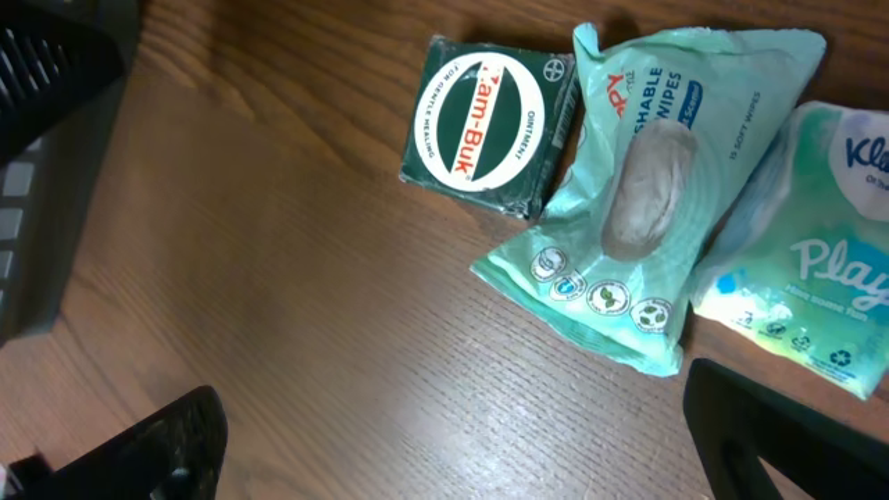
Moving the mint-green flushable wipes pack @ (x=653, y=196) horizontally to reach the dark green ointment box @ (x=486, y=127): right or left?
Left.
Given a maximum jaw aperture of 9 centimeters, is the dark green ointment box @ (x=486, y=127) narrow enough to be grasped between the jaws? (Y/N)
Y.
